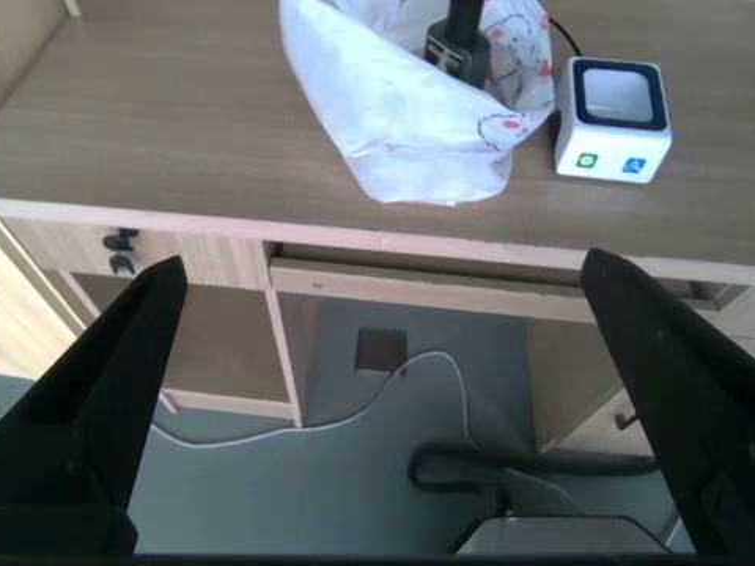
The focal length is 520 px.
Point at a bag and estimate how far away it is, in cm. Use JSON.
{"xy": [425, 132], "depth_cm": 44.5}
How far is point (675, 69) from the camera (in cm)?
64.4
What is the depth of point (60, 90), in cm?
60.3
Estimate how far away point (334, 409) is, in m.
1.129
